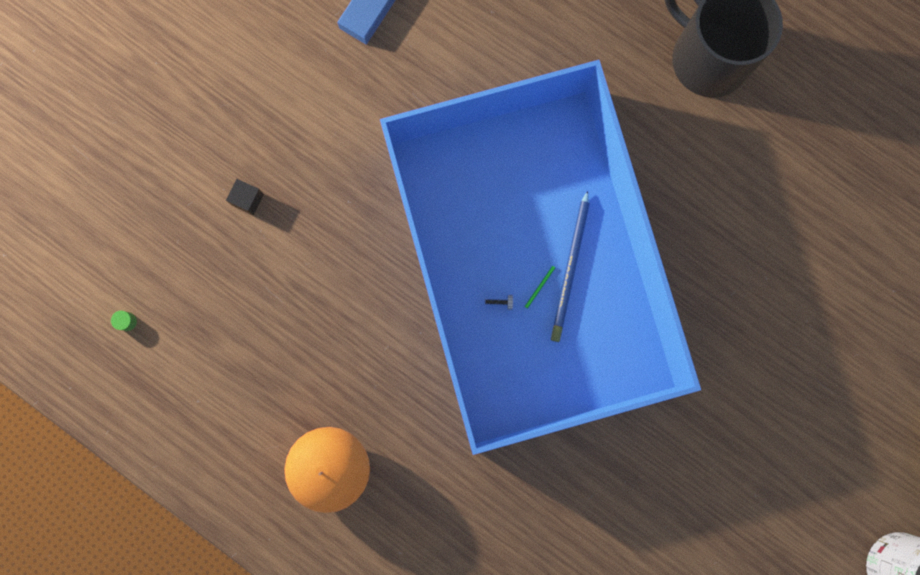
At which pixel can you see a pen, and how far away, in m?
(570,269), 0.839 m

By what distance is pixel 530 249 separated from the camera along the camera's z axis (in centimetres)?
85.0

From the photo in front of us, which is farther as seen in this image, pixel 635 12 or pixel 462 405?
pixel 635 12

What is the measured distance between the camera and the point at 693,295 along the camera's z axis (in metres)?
0.848

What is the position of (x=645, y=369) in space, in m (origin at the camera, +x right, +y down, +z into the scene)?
(0.172, 0.076, 0.837)

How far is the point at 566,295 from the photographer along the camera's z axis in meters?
0.836

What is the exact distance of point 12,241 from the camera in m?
0.854

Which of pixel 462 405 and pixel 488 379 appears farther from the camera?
pixel 488 379

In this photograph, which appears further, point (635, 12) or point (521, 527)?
point (635, 12)

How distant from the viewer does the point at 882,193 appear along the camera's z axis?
0.859 meters

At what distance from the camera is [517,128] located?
0.864 meters

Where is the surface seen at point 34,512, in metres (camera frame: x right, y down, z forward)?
(-0.673, 0.356, 1.430)

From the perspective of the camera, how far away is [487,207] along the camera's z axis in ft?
2.804

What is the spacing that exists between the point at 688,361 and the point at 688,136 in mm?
232

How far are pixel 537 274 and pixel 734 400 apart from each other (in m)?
0.216

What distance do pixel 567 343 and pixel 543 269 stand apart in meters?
0.073

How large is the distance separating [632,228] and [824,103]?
0.232 m

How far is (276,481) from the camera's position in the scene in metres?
0.829
